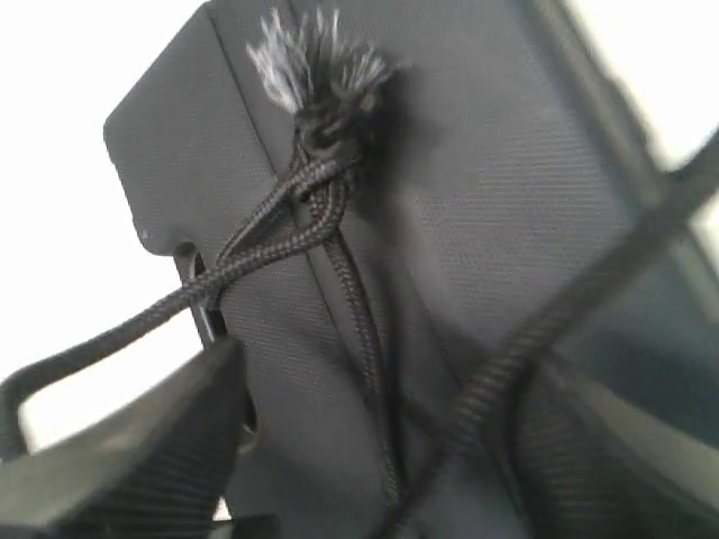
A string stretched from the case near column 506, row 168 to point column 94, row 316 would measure 32 cm.
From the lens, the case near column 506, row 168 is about 17 cm away.
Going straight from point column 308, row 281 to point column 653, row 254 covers 12 cm.
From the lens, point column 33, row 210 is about 46 cm away.
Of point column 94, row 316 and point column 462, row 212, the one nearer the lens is point column 462, row 212.
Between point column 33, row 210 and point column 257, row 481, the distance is 34 cm.
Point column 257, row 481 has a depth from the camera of 23 cm.
